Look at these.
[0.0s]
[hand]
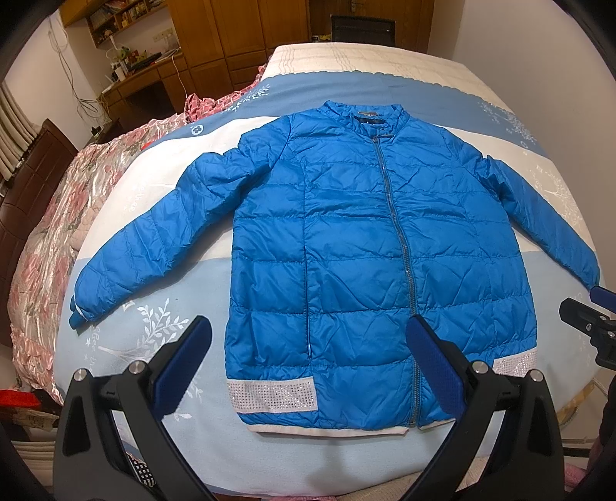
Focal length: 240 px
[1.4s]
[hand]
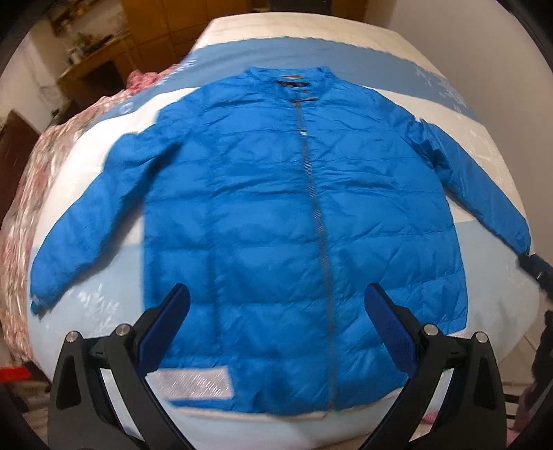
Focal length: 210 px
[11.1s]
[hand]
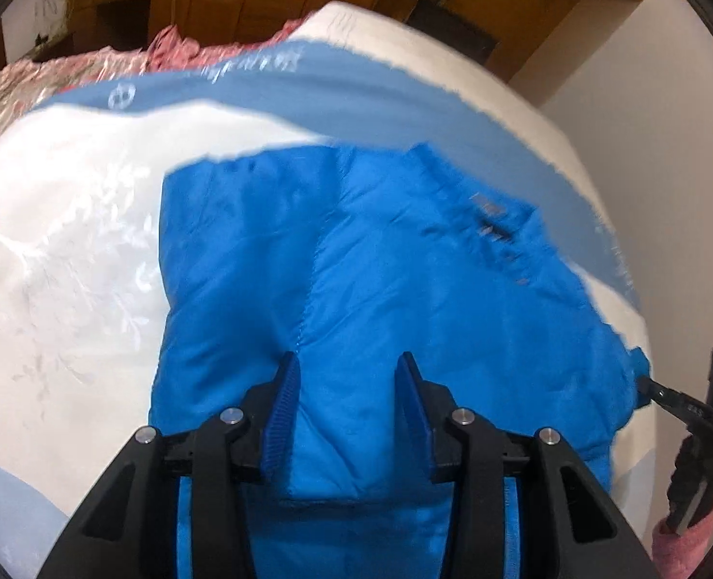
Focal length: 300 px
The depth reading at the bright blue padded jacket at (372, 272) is seventeen centimetres.
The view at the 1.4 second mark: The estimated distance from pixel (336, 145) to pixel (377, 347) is twenty-eight centimetres.
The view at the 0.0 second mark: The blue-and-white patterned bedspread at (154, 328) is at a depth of twenty-nine centimetres.
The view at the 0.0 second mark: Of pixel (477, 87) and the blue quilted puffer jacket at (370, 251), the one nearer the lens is the blue quilted puffer jacket at (370, 251).
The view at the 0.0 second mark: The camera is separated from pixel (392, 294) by twenty-eight centimetres.
